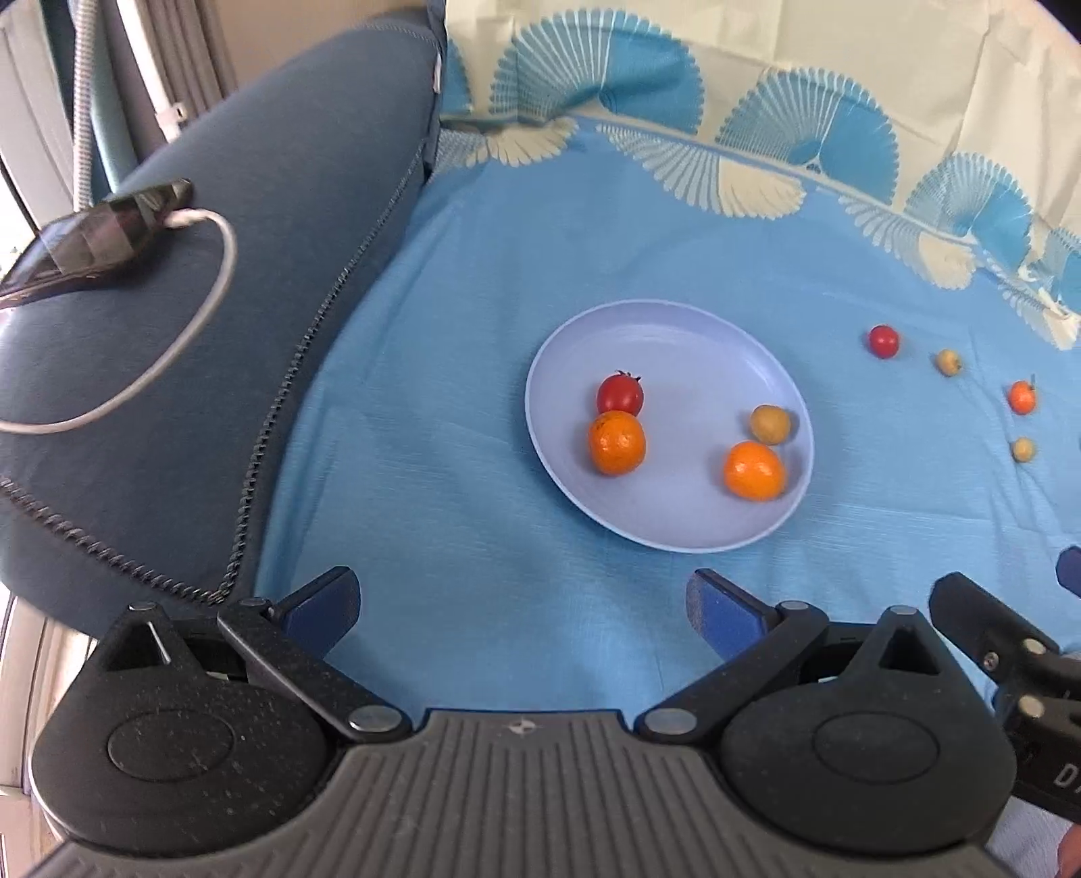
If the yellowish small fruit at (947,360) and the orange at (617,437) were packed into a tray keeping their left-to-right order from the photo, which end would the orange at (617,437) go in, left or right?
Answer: left
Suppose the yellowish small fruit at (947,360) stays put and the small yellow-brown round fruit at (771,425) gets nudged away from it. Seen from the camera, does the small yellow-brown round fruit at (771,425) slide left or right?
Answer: left
